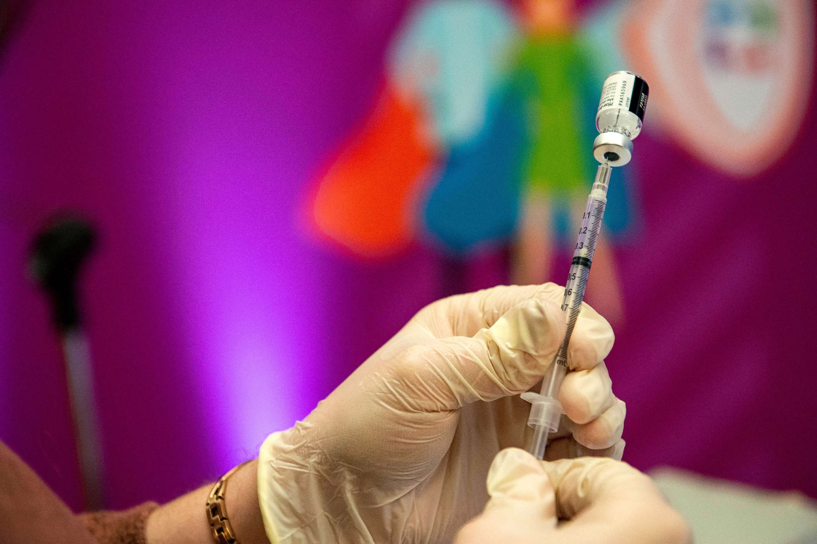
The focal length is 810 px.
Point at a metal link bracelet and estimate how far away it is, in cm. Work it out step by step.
Pixel: (221, 511)
Endpoints: (219, 543), (224, 475)
Size in pixels = √((224 − 219)² + (543 − 475)²) = 68 px
True size ≈ 2.5 cm
Depth = focal length × true size / size in pixels = 810 × 2.5 / 68 = 29.8 cm
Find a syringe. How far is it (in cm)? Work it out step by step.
Pixel: (607, 153)
Endpoints: (535, 453), (630, 74)
Size in pixels = √((630 − 535)² + (453 − 74)²) = 391 px
True size ≈ 12.0 cm
Depth = focal length × true size / size in pixels = 810 × 12.0 / 391 = 24.9 cm
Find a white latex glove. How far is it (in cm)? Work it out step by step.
Pixel: (435, 421)
Endpoints: (265, 521), (604, 320)
Size in pixels = √((604 − 265)² + (521 − 320)²) = 394 px
True size ≈ 13.1 cm
Depth = focal length × true size / size in pixels = 810 × 13.1 / 394 = 26.9 cm
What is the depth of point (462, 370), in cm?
25.5
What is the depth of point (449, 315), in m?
0.299
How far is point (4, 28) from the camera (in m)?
0.427
